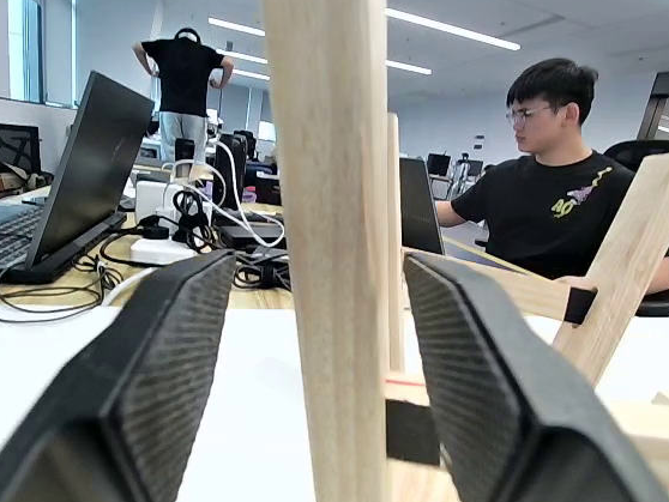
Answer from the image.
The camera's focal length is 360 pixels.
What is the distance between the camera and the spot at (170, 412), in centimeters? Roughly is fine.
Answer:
6cm
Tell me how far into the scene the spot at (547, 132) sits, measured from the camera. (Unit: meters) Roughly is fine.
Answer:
0.97m
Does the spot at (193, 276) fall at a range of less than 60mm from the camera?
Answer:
no
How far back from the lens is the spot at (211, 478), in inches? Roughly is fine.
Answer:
9in
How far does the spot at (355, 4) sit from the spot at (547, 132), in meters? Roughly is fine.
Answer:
1.09m
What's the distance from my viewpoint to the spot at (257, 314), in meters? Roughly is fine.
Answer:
0.43m
